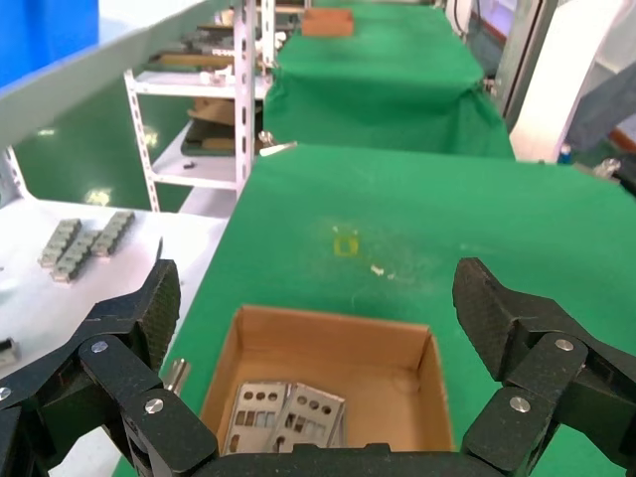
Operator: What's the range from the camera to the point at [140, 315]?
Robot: Roughly 4.5 inches
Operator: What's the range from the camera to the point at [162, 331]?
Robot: Roughly 5.0 inches
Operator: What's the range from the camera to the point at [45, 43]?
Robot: Roughly 7.9 inches
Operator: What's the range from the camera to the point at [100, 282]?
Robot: Roughly 25.4 inches
